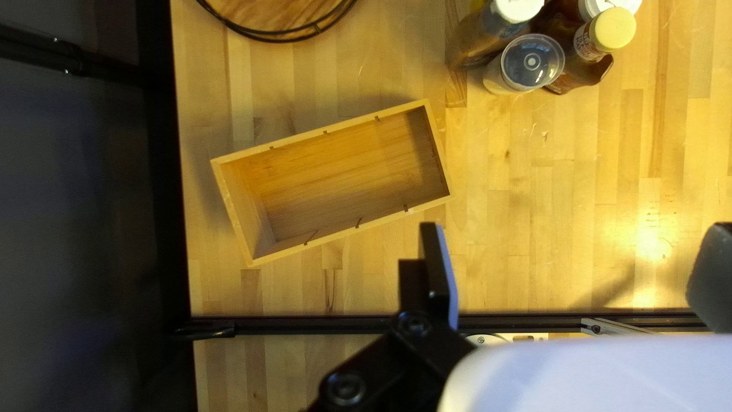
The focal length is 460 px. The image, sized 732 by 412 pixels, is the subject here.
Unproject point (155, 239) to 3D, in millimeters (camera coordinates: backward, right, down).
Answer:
(-812, -369, 59)

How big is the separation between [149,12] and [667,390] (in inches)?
37.45

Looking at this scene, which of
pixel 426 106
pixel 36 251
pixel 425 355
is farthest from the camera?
pixel 36 251

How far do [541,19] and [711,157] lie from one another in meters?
0.306

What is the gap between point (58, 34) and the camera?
24.93 inches

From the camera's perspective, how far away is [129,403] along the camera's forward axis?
0.722m

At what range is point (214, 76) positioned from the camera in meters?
0.605

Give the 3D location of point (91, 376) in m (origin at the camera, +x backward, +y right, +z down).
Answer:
(-0.649, -0.383, 0.238)

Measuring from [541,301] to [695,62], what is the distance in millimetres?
365

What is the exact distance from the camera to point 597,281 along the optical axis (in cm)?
60.6

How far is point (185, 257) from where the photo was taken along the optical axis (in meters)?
0.656

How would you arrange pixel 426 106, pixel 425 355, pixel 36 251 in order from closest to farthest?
pixel 425 355
pixel 426 106
pixel 36 251

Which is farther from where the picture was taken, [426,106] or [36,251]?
[36,251]

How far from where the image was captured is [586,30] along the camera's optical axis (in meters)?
0.406

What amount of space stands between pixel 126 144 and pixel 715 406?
818mm

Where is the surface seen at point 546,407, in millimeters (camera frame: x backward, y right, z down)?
(-68, 27, 31)

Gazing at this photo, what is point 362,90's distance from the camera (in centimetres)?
59.6

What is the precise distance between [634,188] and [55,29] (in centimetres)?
80.7

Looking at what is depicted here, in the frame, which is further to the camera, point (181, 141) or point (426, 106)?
point (181, 141)

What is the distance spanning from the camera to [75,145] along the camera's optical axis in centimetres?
64.2

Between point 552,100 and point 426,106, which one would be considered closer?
point 426,106

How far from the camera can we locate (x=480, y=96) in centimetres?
58.7

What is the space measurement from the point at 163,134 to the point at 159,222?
6.42 inches
